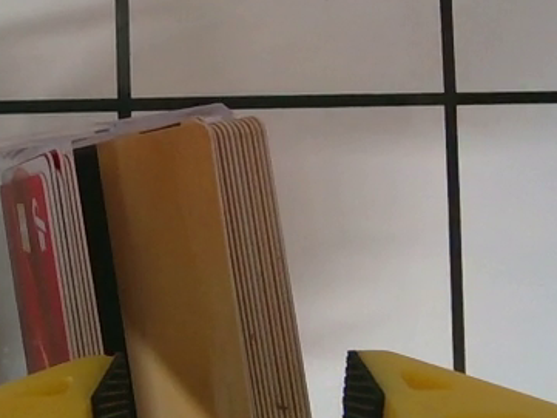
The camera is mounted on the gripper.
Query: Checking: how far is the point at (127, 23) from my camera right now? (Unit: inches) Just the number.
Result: 6.8
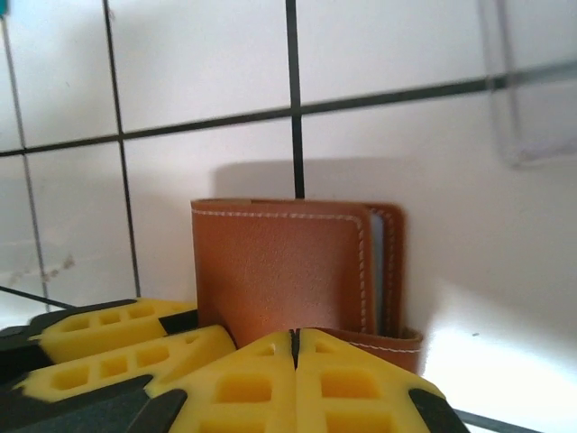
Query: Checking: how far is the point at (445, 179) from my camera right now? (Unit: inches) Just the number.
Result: 4.1
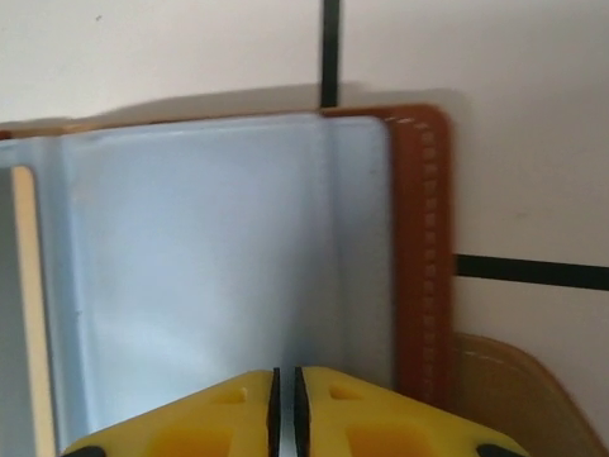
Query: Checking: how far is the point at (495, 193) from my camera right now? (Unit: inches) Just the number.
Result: 3.4
